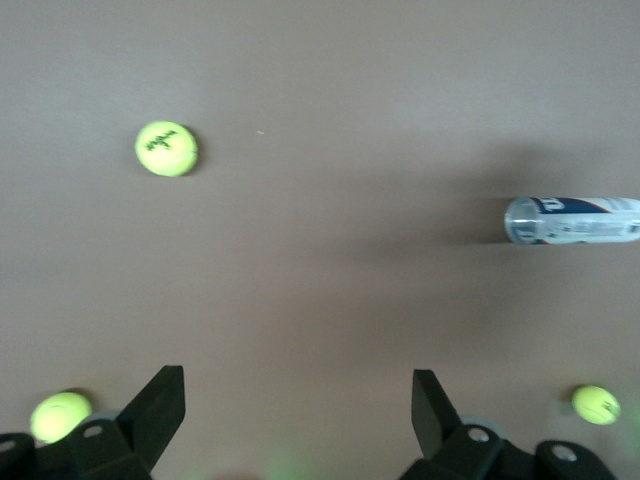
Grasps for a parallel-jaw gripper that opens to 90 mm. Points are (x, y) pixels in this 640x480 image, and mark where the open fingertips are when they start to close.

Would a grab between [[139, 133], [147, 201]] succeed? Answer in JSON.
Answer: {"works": false, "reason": "slips"}

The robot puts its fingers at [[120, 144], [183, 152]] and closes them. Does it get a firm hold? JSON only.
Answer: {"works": false, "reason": "finger_hits_object"}

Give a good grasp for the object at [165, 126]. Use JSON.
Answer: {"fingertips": [[163, 114], [174, 182]]}

